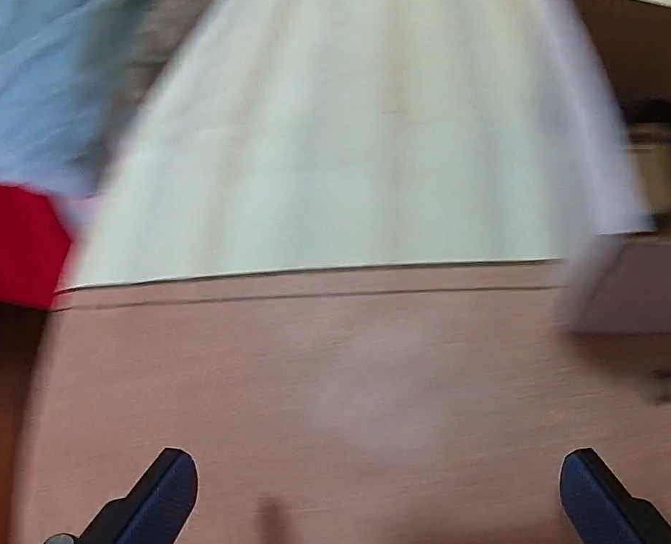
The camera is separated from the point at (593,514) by 0.08 m.
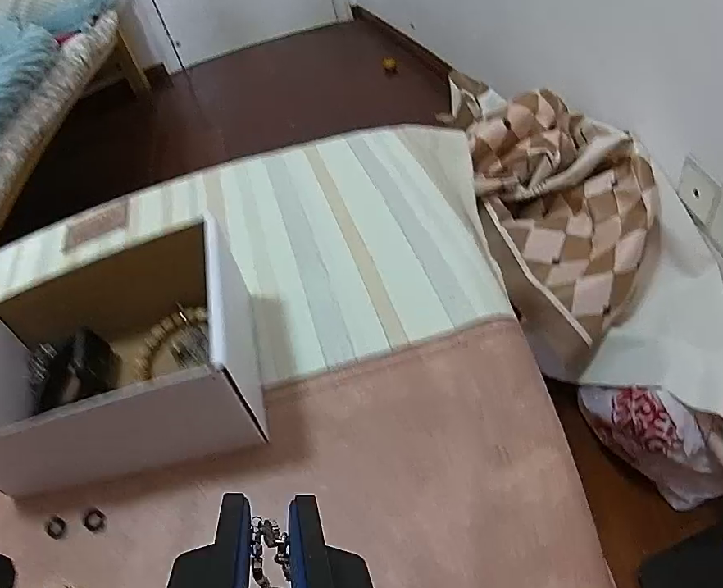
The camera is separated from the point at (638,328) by 0.61 m.
